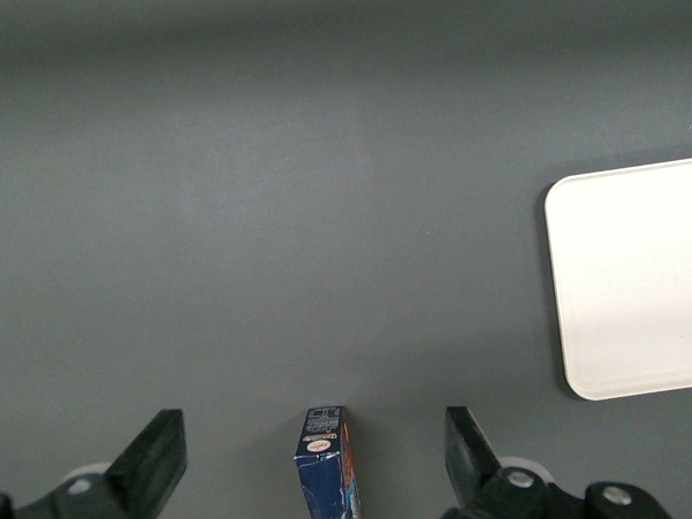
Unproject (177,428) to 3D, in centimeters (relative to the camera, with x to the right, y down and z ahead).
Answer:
(-5.5, 5.5, 14.4)

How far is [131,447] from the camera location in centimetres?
12.3

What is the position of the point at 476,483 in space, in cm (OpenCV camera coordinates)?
(3.2, 5.5, 10.9)

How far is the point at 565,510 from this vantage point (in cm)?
9.7

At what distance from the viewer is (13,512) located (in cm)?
10.0

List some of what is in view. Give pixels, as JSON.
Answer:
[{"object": "tray", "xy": [635, 283]}, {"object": "box", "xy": [326, 465]}]

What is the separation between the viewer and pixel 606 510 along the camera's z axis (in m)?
0.09

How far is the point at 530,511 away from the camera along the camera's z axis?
0.09 m

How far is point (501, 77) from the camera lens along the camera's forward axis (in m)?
0.21

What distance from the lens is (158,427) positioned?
0.441ft

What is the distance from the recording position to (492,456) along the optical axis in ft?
0.37

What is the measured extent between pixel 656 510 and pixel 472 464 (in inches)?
1.51
